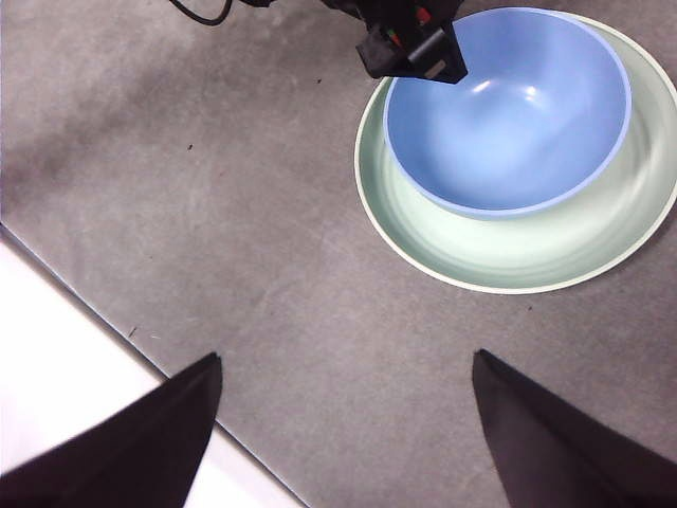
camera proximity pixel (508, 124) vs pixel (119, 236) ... pixel (508, 124)
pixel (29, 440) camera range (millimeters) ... 361
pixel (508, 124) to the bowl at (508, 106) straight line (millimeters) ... 14
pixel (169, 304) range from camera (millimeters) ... 366
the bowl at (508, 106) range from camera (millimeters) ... 341
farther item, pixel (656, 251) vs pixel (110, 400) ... pixel (110, 400)
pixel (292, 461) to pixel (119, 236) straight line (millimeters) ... 232
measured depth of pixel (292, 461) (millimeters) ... 307
